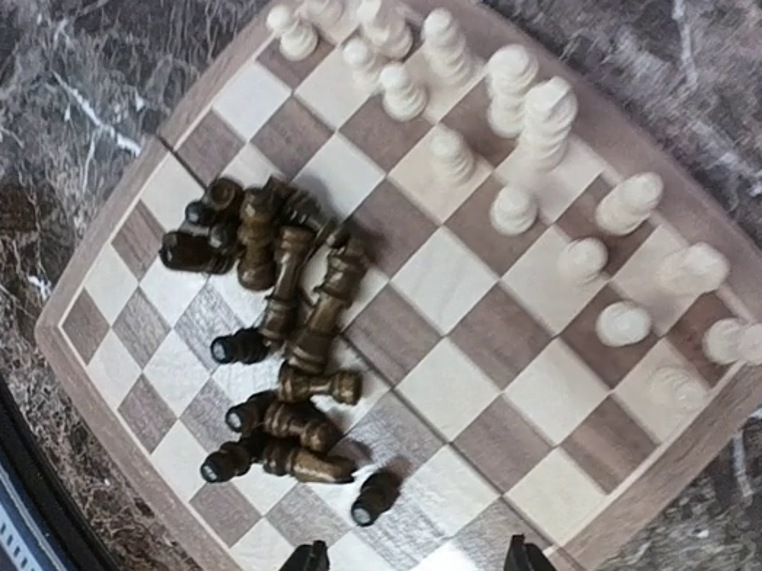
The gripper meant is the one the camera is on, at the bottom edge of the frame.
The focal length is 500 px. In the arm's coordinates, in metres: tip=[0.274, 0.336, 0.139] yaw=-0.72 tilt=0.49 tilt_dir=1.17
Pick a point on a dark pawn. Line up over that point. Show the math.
Dark pawn: at (381, 488)
Going straight down, the gripper lands at: (459, 450)
Error right in the image ≈ -0.030 m
Error up in the image ≈ -0.016 m
Image right, in the arm's axes = (cos(yaw), sin(yaw)) = (cos(-0.72), sin(-0.72)) = (0.752, -0.659)
Image up, in the arm's axes = (-sin(yaw), cos(yaw)) = (0.659, 0.752)
Move = error right × image right + error up × image up = -0.030 × (0.752, -0.659) + (-0.016) × (0.659, 0.752) = (-0.033, 0.008) m
Goal = tip + move = (0.274, 0.336) + (-0.033, 0.008) = (0.241, 0.344) m
Distance to move = √((-0.033)² + 0.008²) = 0.034 m
Lined up before the move (within 0.02 m)? 0.034 ≥ 0.02, so no
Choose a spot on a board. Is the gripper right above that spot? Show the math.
Board: at (520, 426)
Going straight down, the gripper lands at: (459, 450)
Error right in the image ≈ 0.023 m
Error up in the image ≈ 0.010 m
Image right, in the arm's axes = (cos(yaw), sin(yaw)) = (cos(-0.72), sin(-0.72)) = (0.752, -0.659)
Image up, in the arm's axes = (-sin(yaw), cos(yaw)) = (0.659, 0.752)
Move = error right × image right + error up × image up = 0.023 × (0.752, -0.659) + 0.010 × (0.659, 0.752) = (0.024, -0.008) m
Goal = tip + move = (0.274, 0.336) + (0.024, -0.008) = (0.298, 0.328) m
Distance to move = √(0.024² + (-0.008)²) = 0.025 m
Lined up (within 0.02 m)? 0.025 ≥ 0.02, so no
